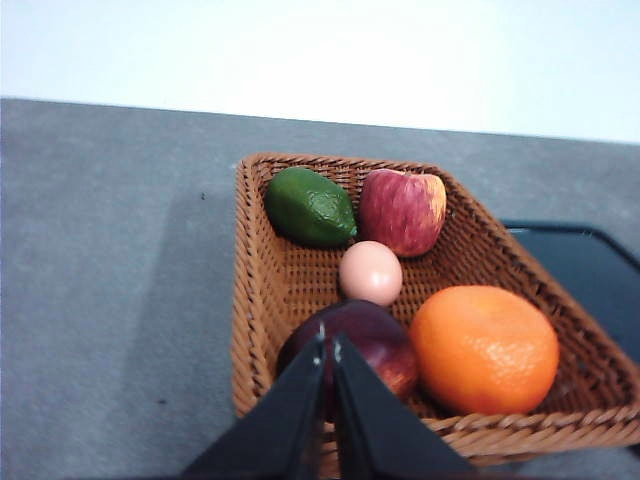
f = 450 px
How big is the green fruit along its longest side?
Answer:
8 cm
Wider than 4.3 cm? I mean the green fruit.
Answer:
yep
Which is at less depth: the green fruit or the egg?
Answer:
the egg
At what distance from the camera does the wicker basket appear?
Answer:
33 cm
